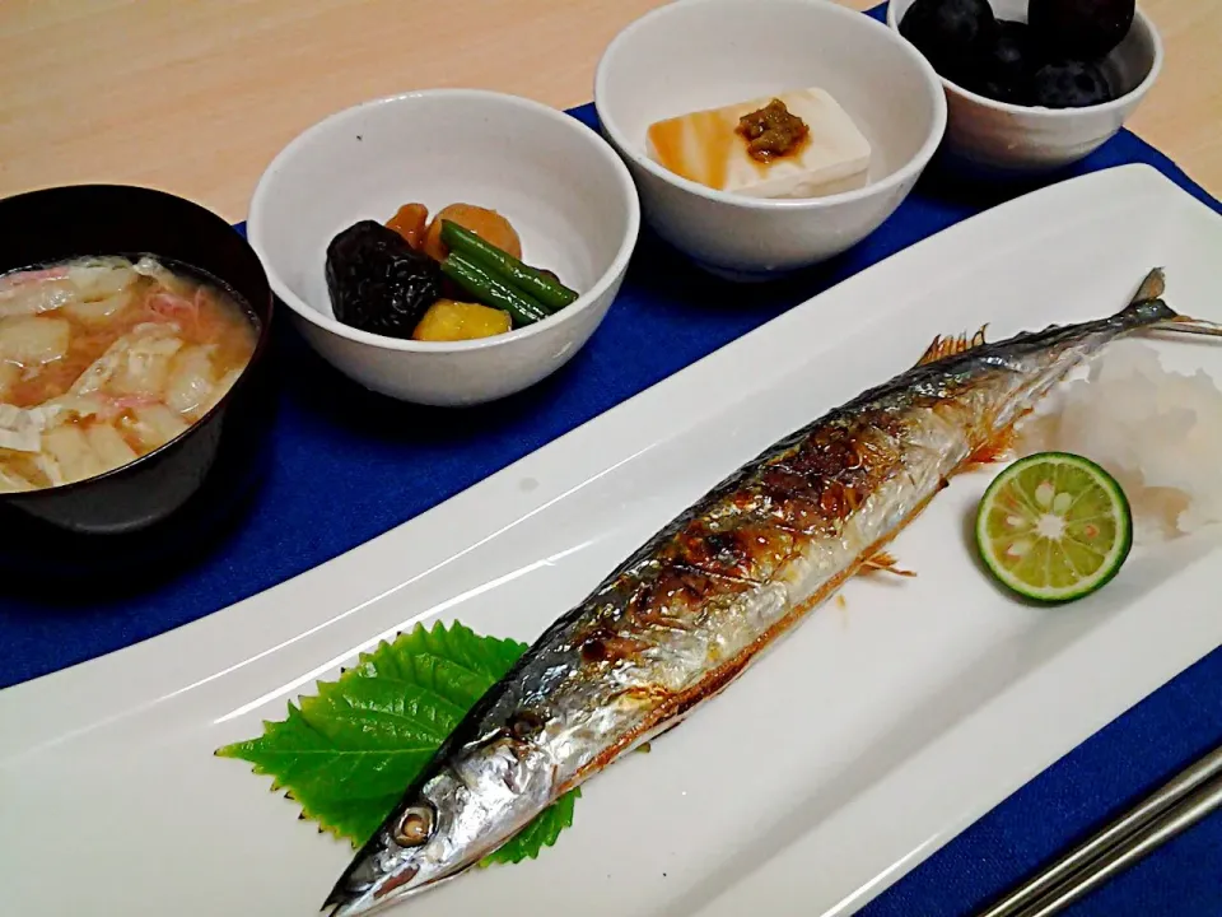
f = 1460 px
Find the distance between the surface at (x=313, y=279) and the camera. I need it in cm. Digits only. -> 45
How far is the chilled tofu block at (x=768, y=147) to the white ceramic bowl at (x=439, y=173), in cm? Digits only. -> 11
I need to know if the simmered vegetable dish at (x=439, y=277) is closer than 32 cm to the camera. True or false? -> false
